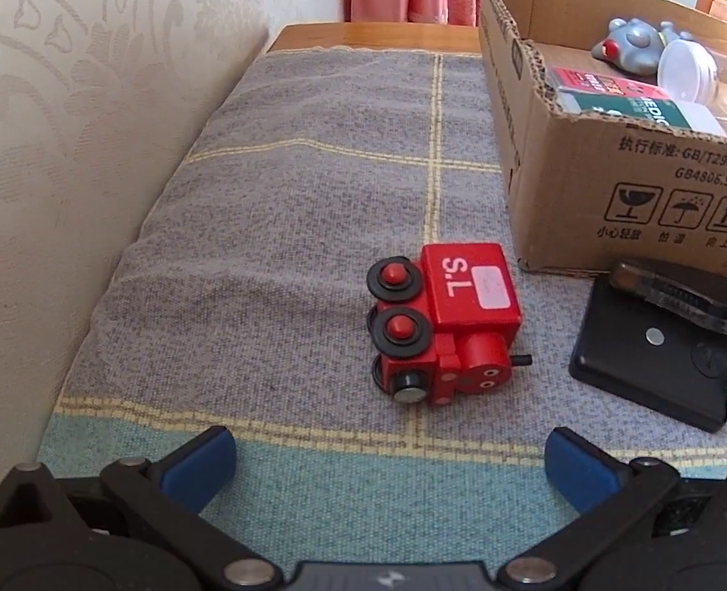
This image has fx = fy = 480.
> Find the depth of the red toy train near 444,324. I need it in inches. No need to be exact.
It's roughly 6in from the lens.
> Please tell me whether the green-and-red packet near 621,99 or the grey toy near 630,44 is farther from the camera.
The grey toy is deeper.
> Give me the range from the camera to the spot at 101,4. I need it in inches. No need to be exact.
Somewhere near 6in.
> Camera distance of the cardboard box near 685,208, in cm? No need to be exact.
Somewhere near 15cm.
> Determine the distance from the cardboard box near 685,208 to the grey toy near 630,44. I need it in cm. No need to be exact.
I'd say 20cm.
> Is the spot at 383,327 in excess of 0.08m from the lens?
yes
